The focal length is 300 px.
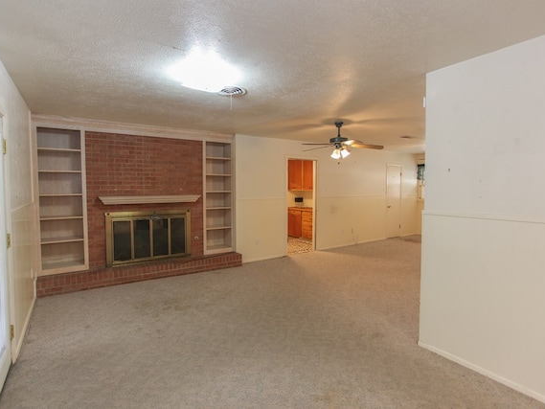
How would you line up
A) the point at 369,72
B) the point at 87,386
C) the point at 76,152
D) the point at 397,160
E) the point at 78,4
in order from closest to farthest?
the point at 78,4 < the point at 87,386 < the point at 369,72 < the point at 76,152 < the point at 397,160

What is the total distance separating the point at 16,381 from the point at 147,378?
2.96 feet

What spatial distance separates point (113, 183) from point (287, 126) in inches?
108

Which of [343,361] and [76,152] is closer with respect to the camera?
[343,361]

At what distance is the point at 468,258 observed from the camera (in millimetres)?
2286

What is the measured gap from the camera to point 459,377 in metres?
2.18

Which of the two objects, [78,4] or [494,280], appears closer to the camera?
[78,4]

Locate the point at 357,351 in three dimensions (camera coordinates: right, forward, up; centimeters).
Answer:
(71, 253, -122)

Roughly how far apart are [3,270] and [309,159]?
514 centimetres

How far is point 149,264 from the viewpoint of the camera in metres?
4.55

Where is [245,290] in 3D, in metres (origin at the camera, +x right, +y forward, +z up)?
(-0.36, 4.01, -1.14)

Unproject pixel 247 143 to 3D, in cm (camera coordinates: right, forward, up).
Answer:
(-45, 548, 111)

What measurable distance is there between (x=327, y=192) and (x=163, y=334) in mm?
4637

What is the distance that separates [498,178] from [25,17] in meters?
3.09

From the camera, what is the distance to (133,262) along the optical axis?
4572 mm

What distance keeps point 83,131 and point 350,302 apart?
420 centimetres

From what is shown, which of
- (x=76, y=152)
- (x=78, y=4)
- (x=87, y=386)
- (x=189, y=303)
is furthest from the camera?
(x=76, y=152)

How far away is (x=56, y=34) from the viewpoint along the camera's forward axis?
1842 mm

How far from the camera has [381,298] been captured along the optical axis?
374cm

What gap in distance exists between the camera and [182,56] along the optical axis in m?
2.17

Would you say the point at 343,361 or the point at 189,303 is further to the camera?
the point at 189,303

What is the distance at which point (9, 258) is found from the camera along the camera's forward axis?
2.26 metres

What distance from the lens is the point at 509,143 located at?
6.77ft
